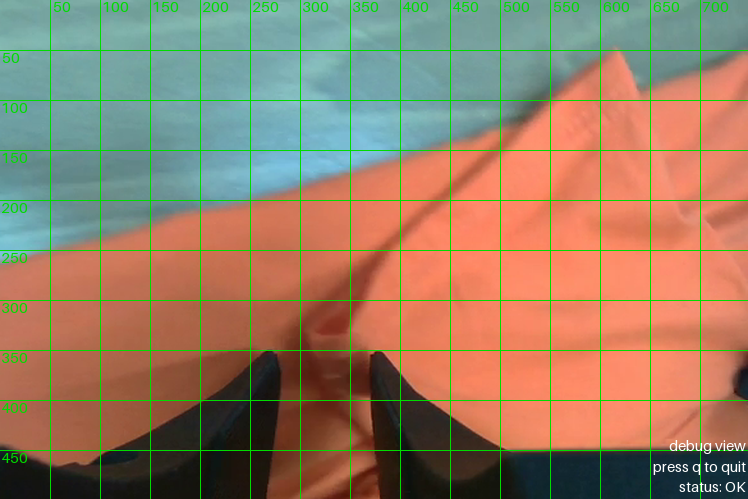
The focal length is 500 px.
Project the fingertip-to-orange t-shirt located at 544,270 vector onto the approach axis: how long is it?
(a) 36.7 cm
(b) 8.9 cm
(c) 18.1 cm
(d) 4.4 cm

d

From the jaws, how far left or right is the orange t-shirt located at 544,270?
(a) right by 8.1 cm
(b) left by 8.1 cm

a

